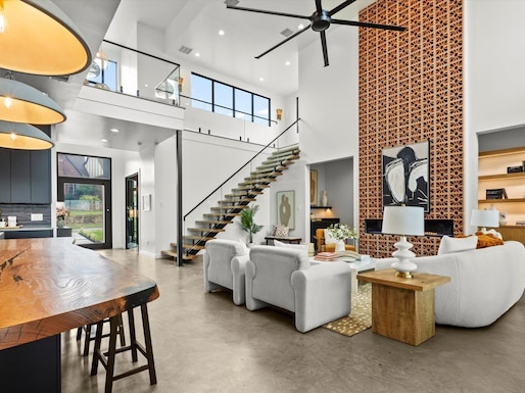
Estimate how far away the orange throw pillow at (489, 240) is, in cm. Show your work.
Edge pixels: (476, 243), (503, 241)
Physical size ~ 31.9 cm
Size in pixels = sqrt((503 - 476)**2 + (243 - 241)**2) = 27 px
Focal length ~ 300 px
Distance from the camera = focal length * physical size / size in pixels = 300 * 31.9 / 27 = 354.4 cm
